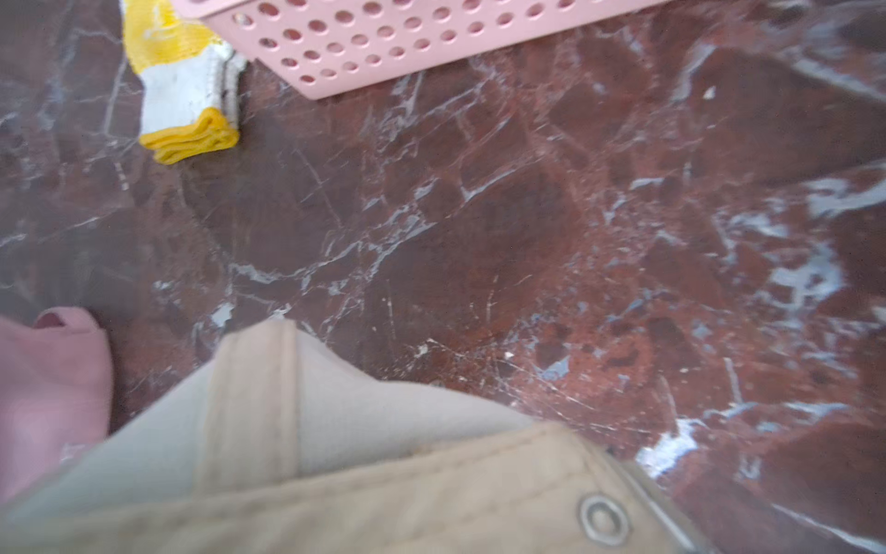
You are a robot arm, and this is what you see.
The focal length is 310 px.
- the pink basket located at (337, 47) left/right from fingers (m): 0.05 to the left
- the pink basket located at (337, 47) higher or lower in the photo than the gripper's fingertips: higher
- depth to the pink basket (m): 0.17
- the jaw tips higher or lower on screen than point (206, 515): higher
